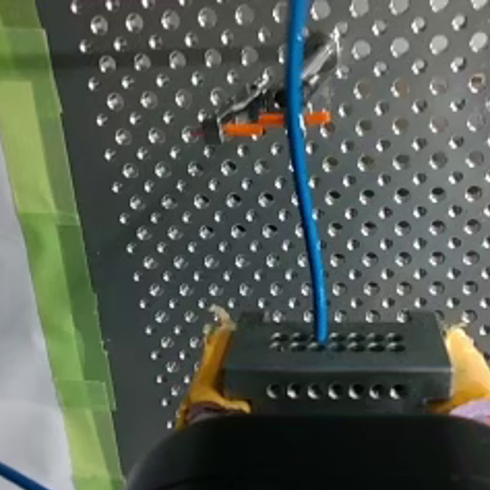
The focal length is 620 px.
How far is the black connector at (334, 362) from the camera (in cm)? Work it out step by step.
Real span ≈ 4.1 cm
Endpoints: (224, 362), (449, 362)
Apparent span = 449 - 224 = 225 px
Distance = focal length · real span / apparent span = 620 · 4.1 / 225 = 11.3 cm
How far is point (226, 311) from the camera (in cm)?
40.0
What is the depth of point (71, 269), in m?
0.41
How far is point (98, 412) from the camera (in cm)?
45.6
